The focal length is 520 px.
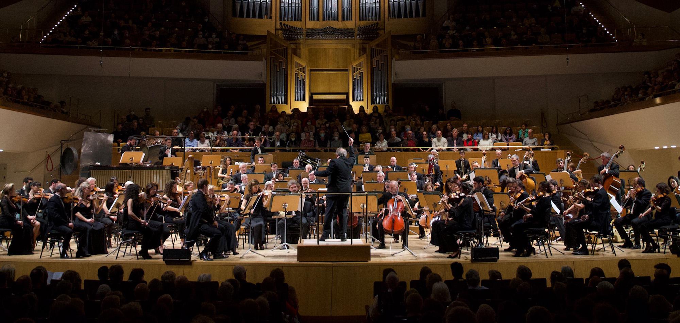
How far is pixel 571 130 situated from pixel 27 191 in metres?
13.8

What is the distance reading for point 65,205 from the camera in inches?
292

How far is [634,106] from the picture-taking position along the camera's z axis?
39.5 ft

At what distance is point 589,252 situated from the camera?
7.40 m

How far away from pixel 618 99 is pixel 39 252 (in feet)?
44.7

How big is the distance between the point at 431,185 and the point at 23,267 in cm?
634

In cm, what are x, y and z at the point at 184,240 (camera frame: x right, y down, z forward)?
(-204, 104, 684)

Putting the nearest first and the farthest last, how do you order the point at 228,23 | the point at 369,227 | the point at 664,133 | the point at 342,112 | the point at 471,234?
the point at 471,234 → the point at 369,227 → the point at 664,133 → the point at 342,112 → the point at 228,23

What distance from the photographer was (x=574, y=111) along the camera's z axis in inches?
639

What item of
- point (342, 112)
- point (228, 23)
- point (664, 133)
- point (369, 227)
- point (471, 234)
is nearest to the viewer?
point (471, 234)

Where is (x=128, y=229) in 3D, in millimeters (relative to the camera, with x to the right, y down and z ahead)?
(-2870, 918, 7059)

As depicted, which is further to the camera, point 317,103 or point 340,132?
point 317,103

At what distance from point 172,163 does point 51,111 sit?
4815 mm

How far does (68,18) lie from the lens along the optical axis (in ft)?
52.6

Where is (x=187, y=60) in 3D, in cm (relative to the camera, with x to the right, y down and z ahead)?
(-461, -308, 1580)

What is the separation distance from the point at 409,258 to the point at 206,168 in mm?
6196

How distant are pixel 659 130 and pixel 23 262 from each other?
40.9 feet

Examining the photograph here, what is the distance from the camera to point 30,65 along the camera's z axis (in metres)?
15.3

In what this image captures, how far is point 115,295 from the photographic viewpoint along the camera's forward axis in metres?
3.85

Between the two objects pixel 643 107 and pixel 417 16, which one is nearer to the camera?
pixel 643 107

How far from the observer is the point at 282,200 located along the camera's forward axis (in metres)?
7.31

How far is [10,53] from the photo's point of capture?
49.7 feet

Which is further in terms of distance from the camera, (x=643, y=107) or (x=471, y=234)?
(x=643, y=107)
